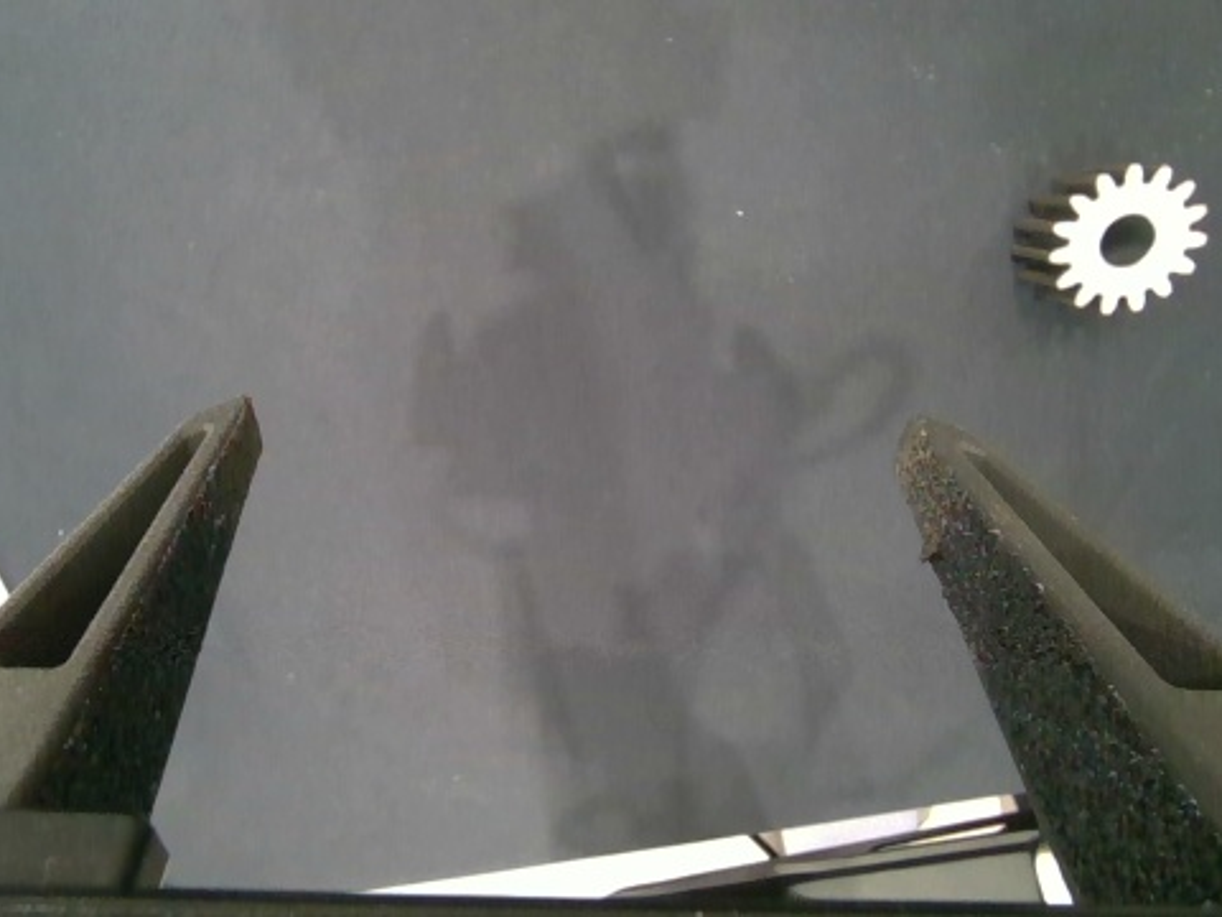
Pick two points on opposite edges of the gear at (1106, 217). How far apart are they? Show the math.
Real size ≈ 4.0 cm
Edge pixels: (1097, 171), (1123, 300)
Size in pixels = √((1123 − 1097)² + (300 − 171)²) = 132 px
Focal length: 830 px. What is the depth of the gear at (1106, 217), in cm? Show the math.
Depth = focal length × real size / size in pixels = 830 × 4.0 / 132 = 25.2 cm
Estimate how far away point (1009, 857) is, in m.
0.383
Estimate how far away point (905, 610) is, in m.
0.315
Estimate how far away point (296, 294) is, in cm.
29.8
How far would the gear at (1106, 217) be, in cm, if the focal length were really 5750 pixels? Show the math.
Depth = focal length × real size / size in pixels = 5750 × 4.0 / 132 = 174.2 cm
